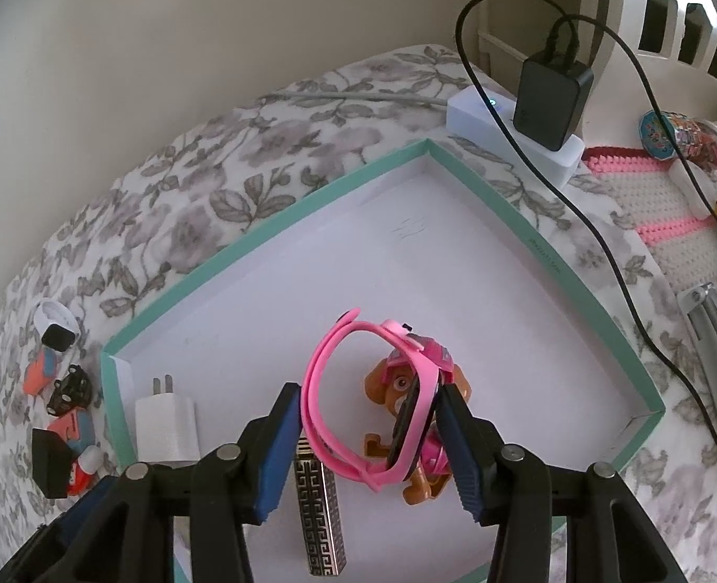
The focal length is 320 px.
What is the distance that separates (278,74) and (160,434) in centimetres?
43.3

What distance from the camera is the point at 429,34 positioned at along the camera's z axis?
355mm

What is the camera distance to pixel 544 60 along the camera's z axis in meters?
0.138

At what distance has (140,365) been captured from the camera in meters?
0.202

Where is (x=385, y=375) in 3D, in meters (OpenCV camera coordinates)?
(0.012, 0.037, 0.139)

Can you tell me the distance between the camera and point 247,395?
17.8cm

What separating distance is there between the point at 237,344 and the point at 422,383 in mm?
130

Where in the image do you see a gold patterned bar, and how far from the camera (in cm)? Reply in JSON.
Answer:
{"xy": [318, 509], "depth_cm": 12.6}

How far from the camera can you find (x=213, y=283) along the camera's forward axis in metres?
0.205

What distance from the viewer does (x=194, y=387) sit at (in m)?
0.186

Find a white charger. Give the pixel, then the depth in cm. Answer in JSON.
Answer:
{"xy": [166, 427], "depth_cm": 15.1}

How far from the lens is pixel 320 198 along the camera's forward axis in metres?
0.203

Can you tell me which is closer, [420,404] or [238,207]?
[420,404]

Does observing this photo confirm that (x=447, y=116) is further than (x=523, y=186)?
Yes

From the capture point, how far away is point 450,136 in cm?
24.4

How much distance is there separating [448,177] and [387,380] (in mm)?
148

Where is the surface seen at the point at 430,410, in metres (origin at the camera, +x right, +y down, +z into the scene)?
(0.026, 0.042, 0.108)

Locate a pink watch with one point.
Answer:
(377, 403)

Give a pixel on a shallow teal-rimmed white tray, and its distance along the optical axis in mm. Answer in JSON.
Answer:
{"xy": [265, 245], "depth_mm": 207}

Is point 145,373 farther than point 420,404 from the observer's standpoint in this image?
Yes

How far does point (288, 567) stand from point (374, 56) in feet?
1.665
